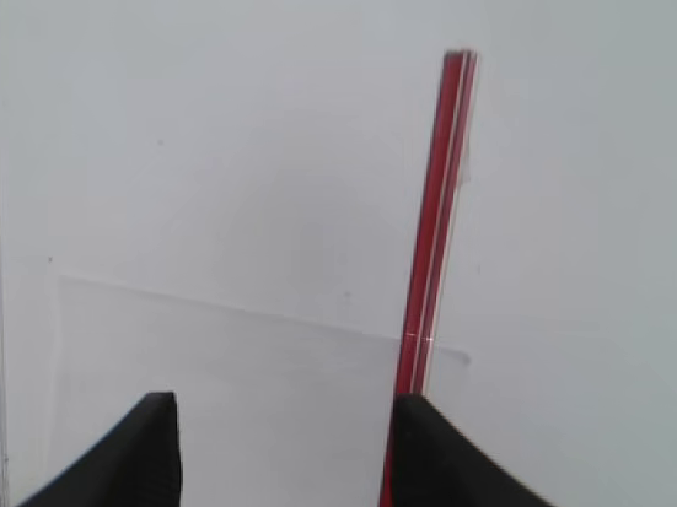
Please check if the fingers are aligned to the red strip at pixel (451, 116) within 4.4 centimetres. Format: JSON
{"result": false}

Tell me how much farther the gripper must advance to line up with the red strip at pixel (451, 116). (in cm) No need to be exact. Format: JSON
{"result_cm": 11}

